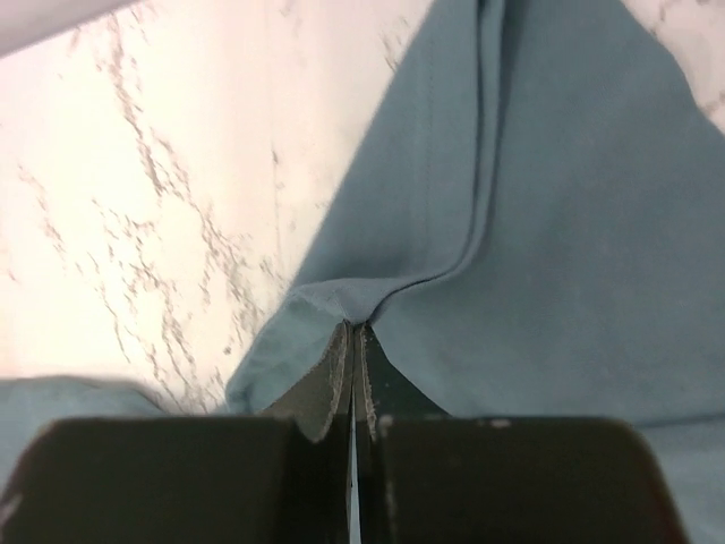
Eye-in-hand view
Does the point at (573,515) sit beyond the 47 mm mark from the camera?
no
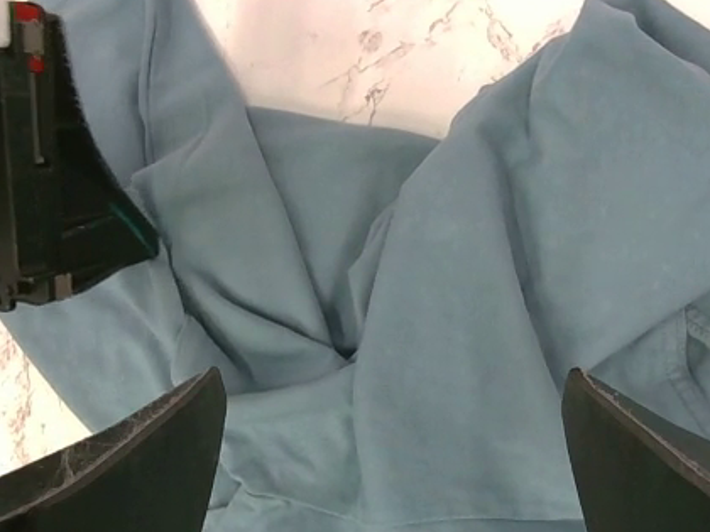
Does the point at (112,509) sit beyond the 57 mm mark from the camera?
yes
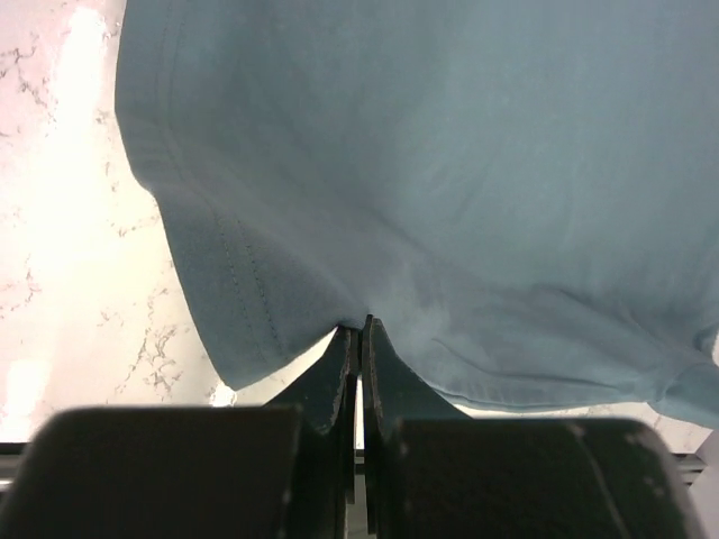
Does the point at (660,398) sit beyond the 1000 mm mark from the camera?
no
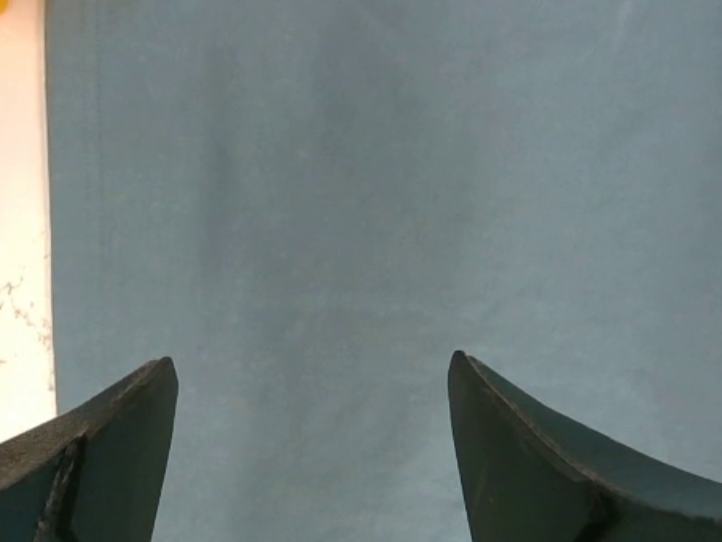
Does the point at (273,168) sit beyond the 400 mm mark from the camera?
no
